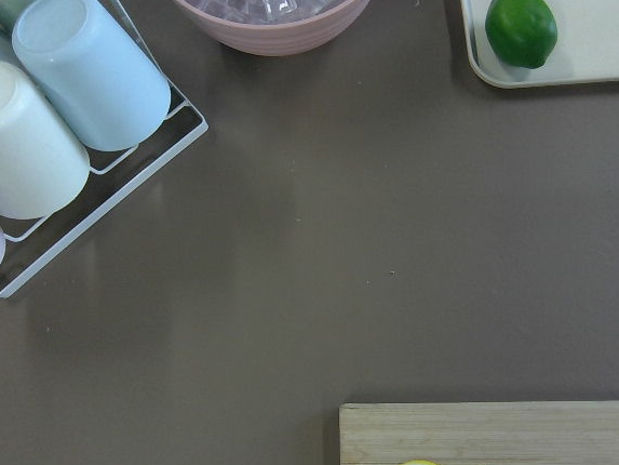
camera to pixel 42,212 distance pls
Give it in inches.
The depth is 13 in.

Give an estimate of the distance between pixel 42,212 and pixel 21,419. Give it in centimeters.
Somewhere around 18 cm.

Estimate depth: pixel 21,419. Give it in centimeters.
The camera is 40 cm from pixel 21,419.

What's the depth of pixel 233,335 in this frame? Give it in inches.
16 in from the camera.

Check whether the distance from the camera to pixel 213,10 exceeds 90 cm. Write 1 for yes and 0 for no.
0

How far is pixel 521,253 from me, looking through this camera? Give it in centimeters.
Around 41 cm.

